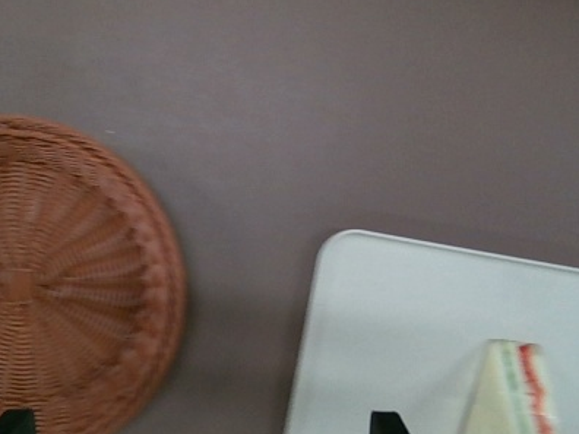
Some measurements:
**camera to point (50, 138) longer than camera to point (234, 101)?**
no

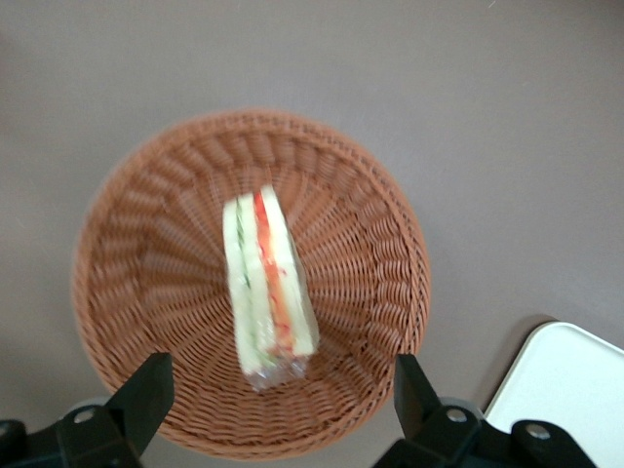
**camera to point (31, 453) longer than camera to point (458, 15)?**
no

